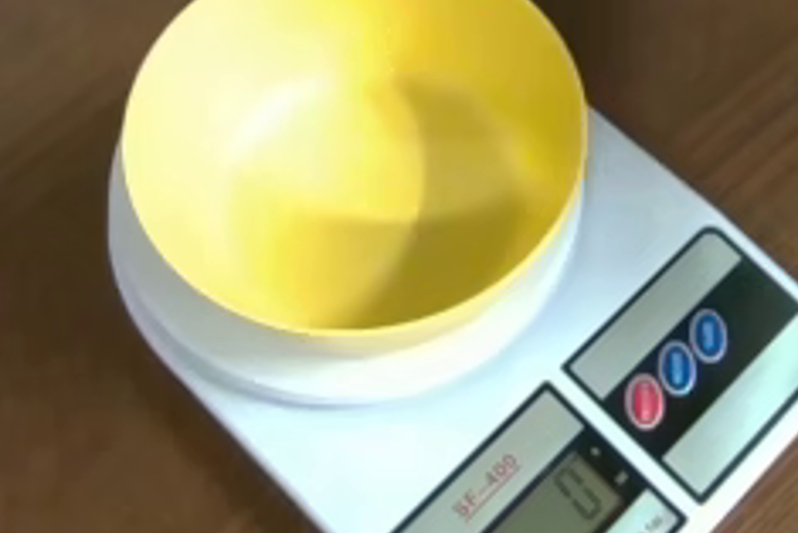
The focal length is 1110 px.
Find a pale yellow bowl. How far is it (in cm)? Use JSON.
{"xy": [358, 110], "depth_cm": 33.5}
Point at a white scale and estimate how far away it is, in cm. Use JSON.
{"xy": [521, 487], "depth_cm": 30.9}
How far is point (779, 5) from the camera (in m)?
0.413
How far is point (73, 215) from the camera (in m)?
0.366
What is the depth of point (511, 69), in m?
0.317
